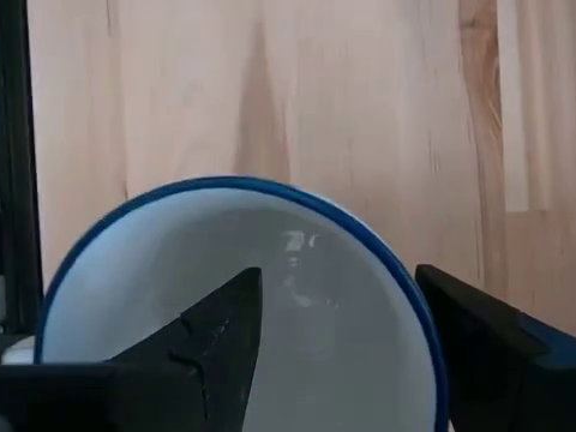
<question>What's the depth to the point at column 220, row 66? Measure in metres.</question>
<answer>0.186 metres or so.</answer>
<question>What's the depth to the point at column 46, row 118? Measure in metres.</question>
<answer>0.204 metres or so.</answer>
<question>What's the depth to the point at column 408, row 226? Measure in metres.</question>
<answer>0.171 metres or so.</answer>
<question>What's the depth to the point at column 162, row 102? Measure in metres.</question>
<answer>0.192 metres or so.</answer>
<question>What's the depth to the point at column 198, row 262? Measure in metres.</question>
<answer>0.113 metres or so.</answer>
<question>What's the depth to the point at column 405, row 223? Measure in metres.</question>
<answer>0.171 metres or so.</answer>
